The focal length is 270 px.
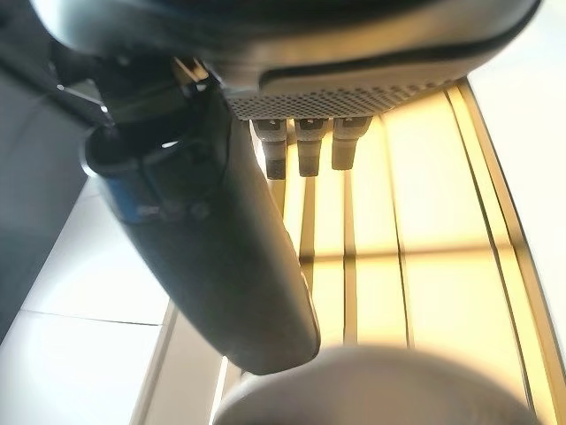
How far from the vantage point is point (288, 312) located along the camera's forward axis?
0.08 meters

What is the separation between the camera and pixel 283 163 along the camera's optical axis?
0.16 meters

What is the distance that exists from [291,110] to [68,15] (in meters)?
0.05

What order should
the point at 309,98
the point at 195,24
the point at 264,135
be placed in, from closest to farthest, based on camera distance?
the point at 195,24
the point at 309,98
the point at 264,135

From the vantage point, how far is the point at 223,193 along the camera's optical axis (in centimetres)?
5.4

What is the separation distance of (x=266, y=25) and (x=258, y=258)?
47 mm

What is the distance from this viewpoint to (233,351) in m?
0.08

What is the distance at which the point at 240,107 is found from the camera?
0.08m

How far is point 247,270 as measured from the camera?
64 mm

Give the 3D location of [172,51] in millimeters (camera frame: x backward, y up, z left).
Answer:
(-49, 31, 20)

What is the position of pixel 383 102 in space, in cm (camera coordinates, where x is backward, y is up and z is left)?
(-7.3, 3.2, -2.7)

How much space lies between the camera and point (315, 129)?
138mm

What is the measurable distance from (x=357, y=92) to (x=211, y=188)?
44 millimetres

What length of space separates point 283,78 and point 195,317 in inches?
2.39

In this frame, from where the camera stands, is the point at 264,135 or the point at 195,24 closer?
the point at 195,24

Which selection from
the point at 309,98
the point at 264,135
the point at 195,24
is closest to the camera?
the point at 195,24

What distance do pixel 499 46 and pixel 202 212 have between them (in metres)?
0.06

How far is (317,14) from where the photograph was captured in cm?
4.7

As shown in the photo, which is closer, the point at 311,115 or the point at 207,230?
the point at 207,230

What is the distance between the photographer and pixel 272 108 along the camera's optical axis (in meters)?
0.08

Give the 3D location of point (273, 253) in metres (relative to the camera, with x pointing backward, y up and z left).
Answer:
(-0.070, -0.008, 0.002)

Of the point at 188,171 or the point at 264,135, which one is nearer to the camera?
the point at 188,171
